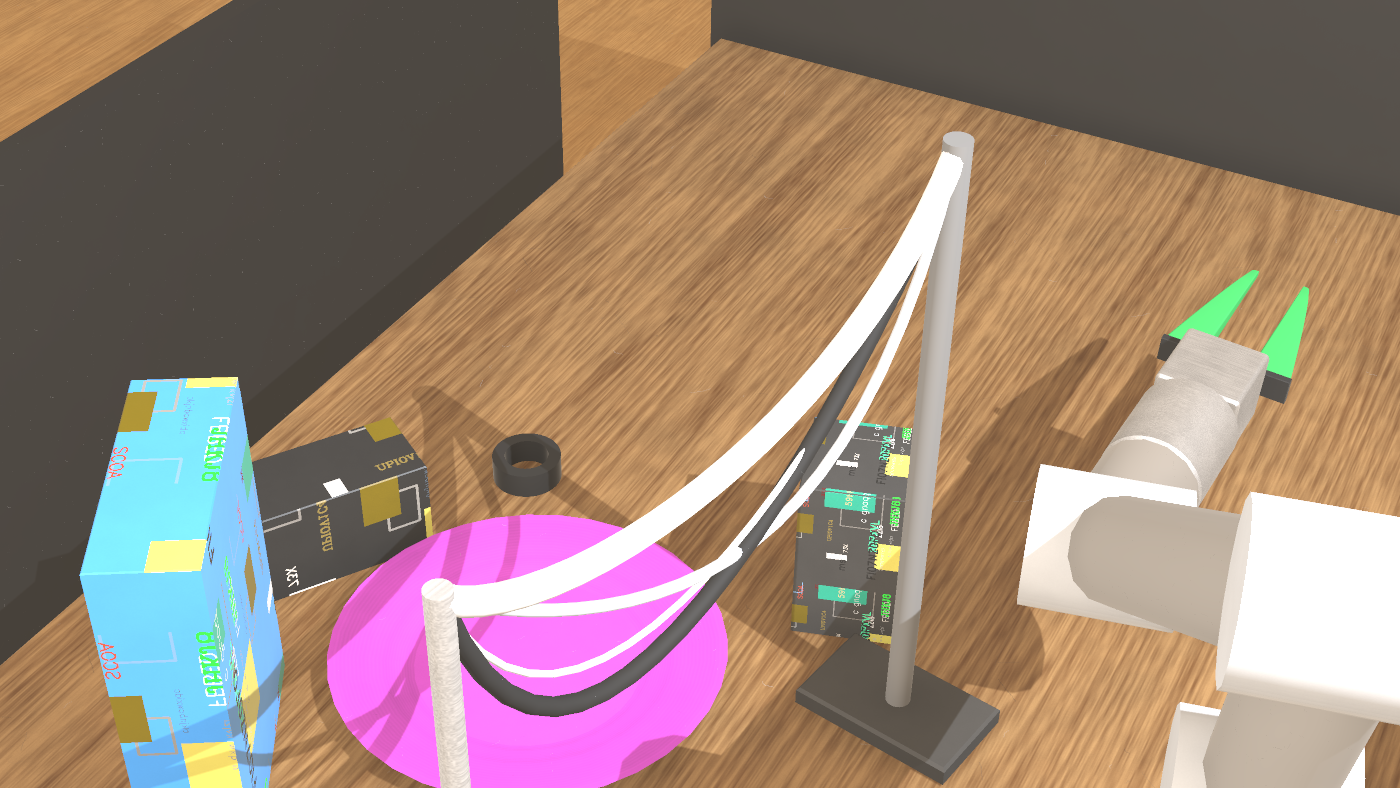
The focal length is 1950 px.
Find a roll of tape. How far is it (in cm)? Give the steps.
Location: (526, 477)
Edges: (493, 466), (560, 463)
Apparent size = √((560 - 493)² + (466 - 463)²) = 67 px
Actual size ≈ 4.9 cm
Depth = focal length · actual size / apparent size = 1950 · 4.9 / 67 = 142.6 cm
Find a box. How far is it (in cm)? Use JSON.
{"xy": [185, 591], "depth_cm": 101.5}
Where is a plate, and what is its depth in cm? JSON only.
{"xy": [498, 734], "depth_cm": 123.3}
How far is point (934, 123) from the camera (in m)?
1.862
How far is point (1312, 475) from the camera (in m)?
1.454
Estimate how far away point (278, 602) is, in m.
1.331
